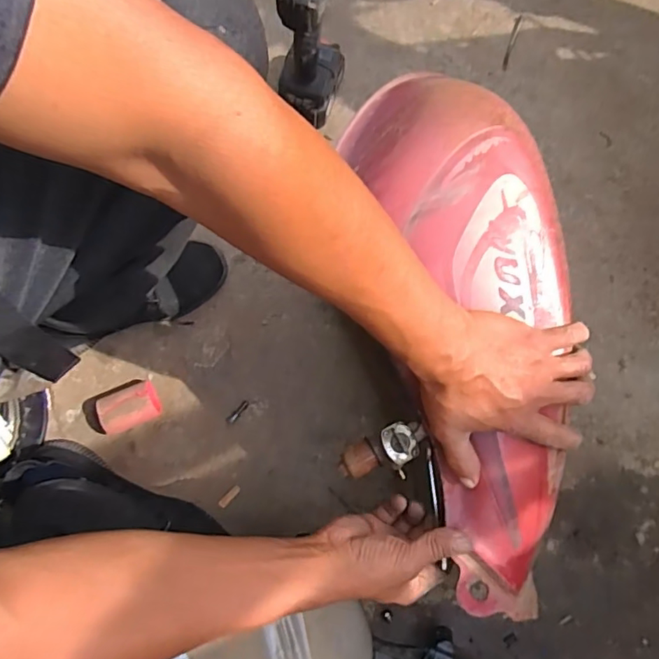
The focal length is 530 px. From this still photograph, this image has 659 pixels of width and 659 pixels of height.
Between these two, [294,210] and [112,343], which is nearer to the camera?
[294,210]

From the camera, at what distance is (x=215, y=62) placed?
0.214 metres

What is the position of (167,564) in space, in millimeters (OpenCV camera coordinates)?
(-115, 167, 374)

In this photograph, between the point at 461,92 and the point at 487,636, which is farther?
the point at 487,636

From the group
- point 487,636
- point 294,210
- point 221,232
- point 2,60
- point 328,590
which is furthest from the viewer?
point 487,636

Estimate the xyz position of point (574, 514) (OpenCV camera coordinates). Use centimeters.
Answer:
(30.8, 23.3, 66.3)

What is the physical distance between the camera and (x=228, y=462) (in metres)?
0.671

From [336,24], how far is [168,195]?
0.667 meters

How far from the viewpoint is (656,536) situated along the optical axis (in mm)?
656

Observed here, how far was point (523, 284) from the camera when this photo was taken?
1.425 feet

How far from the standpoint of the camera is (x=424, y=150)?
429 mm

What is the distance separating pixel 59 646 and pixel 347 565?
21.4 cm

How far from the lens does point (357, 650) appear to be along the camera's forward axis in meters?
0.554

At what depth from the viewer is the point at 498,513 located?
18.01 inches

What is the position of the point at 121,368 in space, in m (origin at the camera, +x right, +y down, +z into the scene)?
(-0.270, 0.050, 0.684)

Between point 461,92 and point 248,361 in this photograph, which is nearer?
point 461,92

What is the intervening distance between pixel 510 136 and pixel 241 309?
1.331 ft

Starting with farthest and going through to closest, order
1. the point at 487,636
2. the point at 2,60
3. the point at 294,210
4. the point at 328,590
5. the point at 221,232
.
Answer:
1. the point at 487,636
2. the point at 328,590
3. the point at 221,232
4. the point at 294,210
5. the point at 2,60

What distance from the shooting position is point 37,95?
0.598ft

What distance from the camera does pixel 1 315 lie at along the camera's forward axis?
370 millimetres

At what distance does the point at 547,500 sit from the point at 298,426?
12.62 inches

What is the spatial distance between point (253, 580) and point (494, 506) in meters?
0.212

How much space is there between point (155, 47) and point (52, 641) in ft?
1.062
